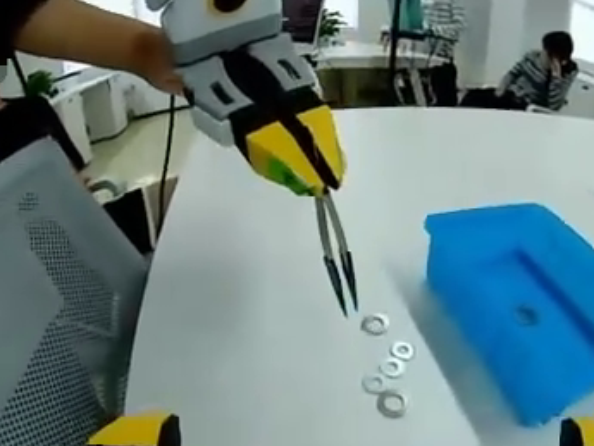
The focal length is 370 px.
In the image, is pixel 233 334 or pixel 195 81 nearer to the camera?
pixel 195 81

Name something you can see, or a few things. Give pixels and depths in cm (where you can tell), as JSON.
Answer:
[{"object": "washers", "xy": [393, 402], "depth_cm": 18.5}, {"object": "tweezers", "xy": [329, 264]}]

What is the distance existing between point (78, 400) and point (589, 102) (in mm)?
3448

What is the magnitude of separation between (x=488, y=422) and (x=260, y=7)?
0.945 ft

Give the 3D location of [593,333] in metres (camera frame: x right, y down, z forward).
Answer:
(0.215, 0.079, 0.194)

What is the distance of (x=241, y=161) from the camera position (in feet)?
1.740

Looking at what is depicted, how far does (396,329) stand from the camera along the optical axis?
0.766 ft

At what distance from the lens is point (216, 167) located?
1.702 feet

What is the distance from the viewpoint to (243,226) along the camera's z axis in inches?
14.49

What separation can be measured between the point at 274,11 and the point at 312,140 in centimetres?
10.4

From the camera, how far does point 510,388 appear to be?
0.167 m

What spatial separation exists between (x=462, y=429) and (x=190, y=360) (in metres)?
0.176

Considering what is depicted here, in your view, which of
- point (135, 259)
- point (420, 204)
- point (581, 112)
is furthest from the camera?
point (581, 112)

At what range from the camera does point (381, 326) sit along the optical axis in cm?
23.9

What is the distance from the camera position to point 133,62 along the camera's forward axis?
0.888 ft

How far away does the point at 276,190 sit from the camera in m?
0.434

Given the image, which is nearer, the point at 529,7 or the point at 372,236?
the point at 372,236

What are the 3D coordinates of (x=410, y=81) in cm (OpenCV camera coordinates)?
(72.0, -96.9, 224.3)
